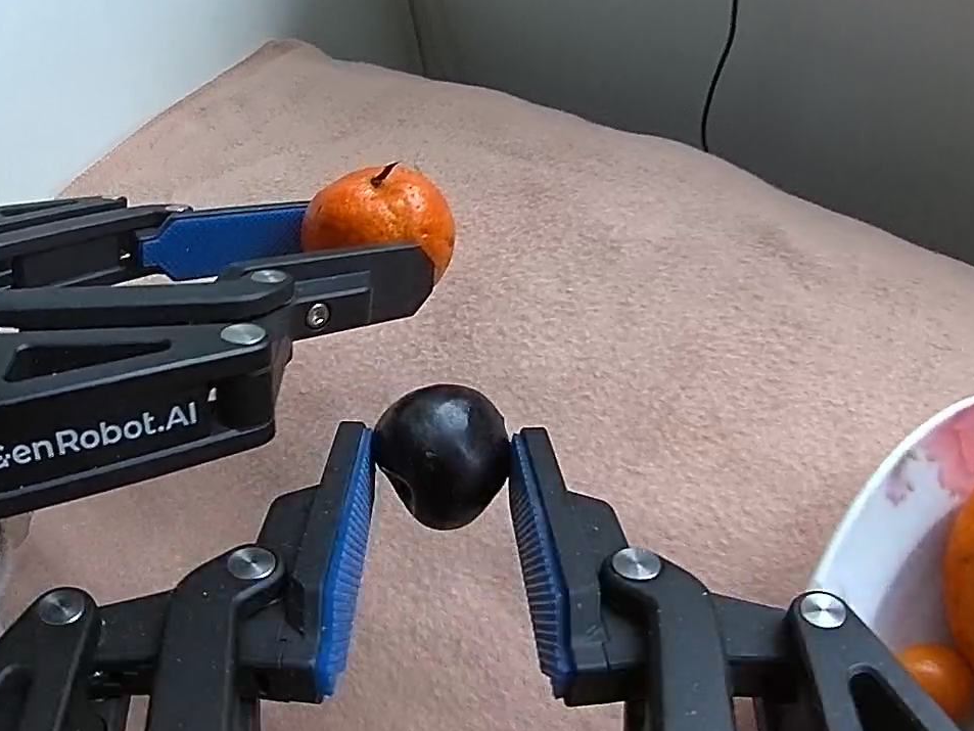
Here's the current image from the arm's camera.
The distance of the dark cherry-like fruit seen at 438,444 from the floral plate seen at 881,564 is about 118 mm.
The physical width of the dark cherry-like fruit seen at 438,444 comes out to 24 mm.
